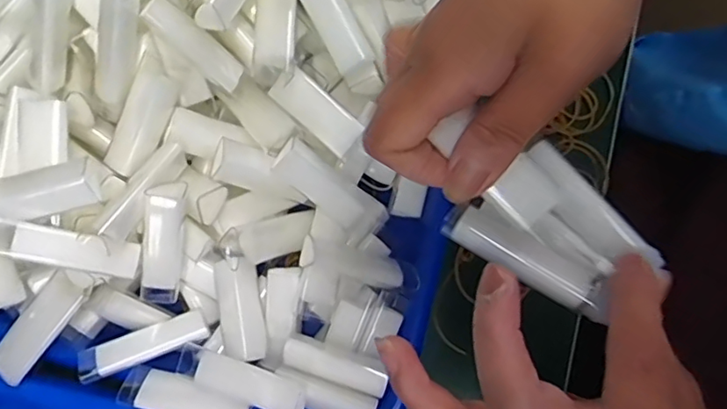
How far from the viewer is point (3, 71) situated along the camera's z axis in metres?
0.30

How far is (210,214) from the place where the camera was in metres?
0.29

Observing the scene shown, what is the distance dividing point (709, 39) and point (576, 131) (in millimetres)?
131

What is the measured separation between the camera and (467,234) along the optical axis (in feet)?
0.75

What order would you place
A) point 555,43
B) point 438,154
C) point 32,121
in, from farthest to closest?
point 32,121 > point 438,154 > point 555,43

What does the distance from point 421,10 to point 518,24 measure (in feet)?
0.42

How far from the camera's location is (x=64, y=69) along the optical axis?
294mm

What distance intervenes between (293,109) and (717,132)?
211mm

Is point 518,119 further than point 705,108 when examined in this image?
No

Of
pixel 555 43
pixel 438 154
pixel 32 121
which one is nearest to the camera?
pixel 555 43

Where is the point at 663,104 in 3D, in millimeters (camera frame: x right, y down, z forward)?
(163, -54, 312)

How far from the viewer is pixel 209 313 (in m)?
0.32

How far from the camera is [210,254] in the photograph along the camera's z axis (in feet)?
1.04

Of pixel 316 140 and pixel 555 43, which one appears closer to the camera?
pixel 555 43

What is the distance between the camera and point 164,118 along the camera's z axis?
0.30 metres

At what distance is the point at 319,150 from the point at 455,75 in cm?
13.7

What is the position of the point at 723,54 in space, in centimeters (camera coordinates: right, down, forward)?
(21.9, -9.1, 34.8)

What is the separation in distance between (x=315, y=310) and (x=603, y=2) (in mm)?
209

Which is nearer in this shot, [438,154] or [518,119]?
[518,119]

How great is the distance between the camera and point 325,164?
0.31m

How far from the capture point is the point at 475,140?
19.6 cm

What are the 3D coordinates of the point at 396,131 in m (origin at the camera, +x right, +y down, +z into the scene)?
(0.012, -0.026, 0.201)

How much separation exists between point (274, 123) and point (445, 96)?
0.15 meters
